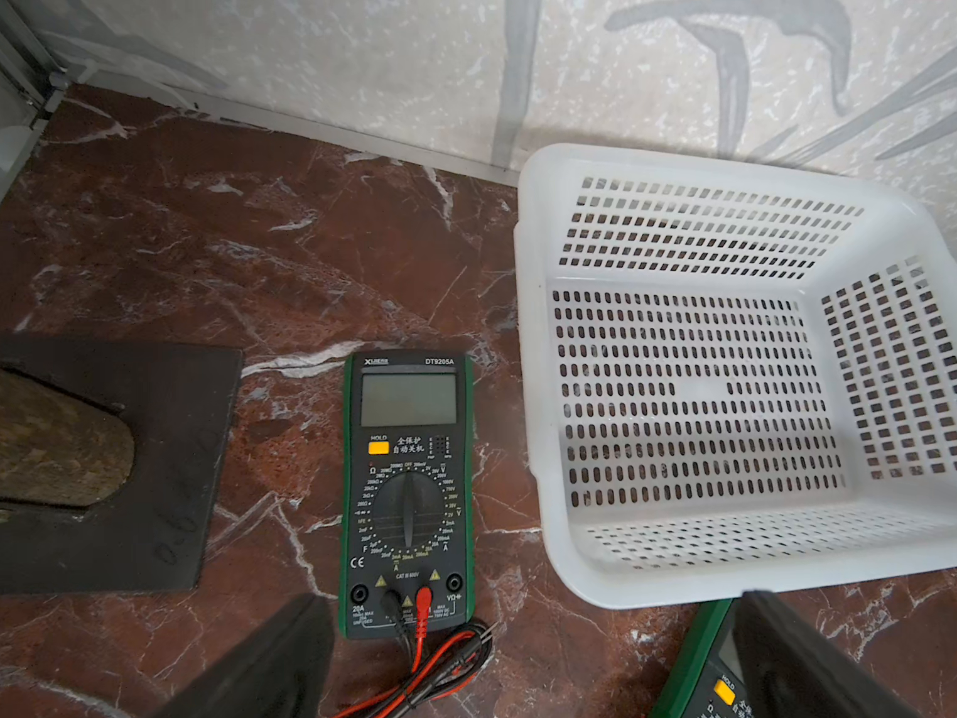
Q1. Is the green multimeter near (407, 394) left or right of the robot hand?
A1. left

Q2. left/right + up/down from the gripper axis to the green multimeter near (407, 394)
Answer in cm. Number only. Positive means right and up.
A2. -8.6, -5.5

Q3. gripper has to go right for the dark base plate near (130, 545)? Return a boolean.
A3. false

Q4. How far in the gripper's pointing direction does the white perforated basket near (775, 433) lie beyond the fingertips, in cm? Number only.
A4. 24.4

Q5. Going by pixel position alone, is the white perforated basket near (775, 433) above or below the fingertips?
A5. above

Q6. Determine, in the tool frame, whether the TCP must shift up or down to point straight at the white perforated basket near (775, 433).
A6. down

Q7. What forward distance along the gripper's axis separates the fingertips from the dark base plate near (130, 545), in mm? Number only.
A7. 119

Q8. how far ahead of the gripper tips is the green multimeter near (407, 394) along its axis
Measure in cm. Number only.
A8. 19.3

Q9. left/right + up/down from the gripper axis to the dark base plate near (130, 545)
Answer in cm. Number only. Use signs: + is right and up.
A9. -23.8, -11.0

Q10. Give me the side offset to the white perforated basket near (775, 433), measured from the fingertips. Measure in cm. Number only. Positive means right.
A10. 21.2

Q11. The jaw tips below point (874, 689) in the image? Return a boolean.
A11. false

